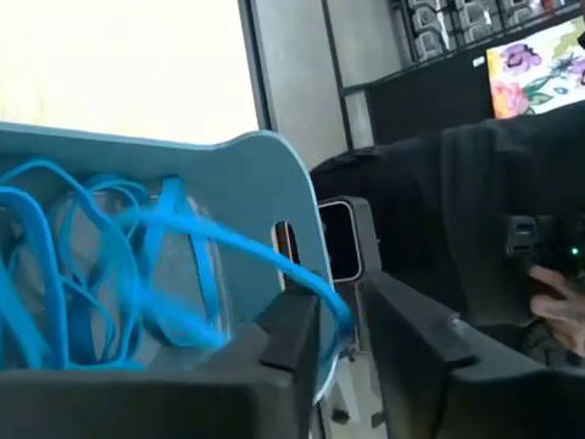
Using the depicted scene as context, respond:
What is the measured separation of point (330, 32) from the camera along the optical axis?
214.6cm

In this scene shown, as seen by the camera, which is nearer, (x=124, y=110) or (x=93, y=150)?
(x=93, y=150)

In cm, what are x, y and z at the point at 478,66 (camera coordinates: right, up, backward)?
(87.5, 72.0, -182.6)

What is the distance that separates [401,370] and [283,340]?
0.085ft

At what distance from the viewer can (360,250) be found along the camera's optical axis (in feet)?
0.683

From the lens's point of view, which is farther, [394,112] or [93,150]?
[394,112]

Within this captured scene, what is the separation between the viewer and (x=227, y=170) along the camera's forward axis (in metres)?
0.164

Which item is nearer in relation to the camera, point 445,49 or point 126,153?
point 126,153

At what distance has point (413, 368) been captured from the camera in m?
0.069

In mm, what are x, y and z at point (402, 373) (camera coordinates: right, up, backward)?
(21, -30, -74)

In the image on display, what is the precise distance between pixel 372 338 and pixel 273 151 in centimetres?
8.6

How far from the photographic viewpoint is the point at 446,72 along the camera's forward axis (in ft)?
6.289

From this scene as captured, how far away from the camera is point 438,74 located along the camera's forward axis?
1.942 metres

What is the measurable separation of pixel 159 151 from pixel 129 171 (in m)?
0.016

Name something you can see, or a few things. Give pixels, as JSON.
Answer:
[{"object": "blue rubber band", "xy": [245, 243]}]

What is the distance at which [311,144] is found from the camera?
1787mm

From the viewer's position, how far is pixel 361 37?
8.053ft
